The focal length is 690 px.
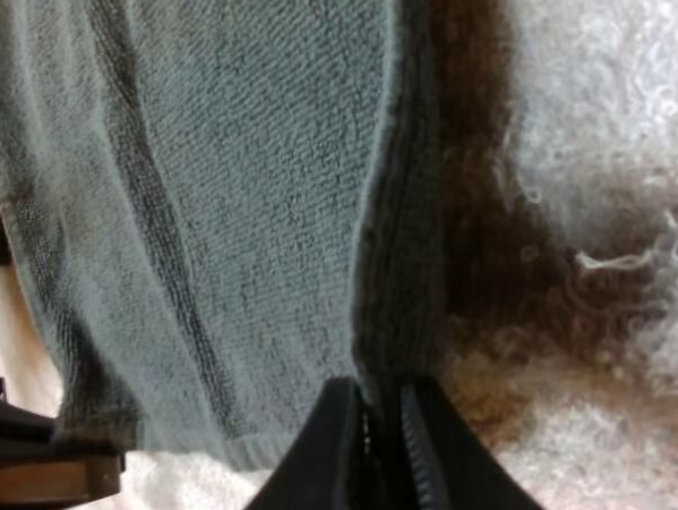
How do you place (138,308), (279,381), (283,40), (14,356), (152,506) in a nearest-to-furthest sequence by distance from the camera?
(283,40), (279,381), (138,308), (152,506), (14,356)

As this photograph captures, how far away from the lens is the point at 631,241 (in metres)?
0.120

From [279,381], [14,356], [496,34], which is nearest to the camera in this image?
[496,34]

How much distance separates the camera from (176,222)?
0.225 metres

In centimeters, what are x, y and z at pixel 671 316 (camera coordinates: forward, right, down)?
(11.9, 5.7, 1.1)

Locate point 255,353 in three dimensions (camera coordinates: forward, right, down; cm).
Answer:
(21.4, -2.6, 3.0)

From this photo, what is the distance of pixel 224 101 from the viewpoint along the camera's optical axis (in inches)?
7.22

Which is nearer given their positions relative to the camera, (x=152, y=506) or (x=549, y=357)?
(x=549, y=357)

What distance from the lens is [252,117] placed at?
0.582 feet

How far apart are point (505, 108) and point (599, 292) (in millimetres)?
38

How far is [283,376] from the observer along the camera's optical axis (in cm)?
20.7

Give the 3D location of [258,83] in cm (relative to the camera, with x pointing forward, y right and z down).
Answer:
(17.1, -2.0, -4.2)

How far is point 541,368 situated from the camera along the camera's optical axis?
142 mm

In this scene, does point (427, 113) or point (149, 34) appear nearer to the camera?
point (427, 113)

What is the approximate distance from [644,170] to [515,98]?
0.026 m

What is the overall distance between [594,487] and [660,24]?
0.090 meters

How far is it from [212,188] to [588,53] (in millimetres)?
118

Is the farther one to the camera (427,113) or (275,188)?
(275,188)

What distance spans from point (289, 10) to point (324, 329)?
8.0 centimetres

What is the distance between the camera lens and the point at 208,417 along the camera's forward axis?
0.830 feet

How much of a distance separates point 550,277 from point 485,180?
23mm

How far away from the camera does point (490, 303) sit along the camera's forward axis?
0.146 metres

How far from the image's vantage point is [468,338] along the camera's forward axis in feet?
0.507
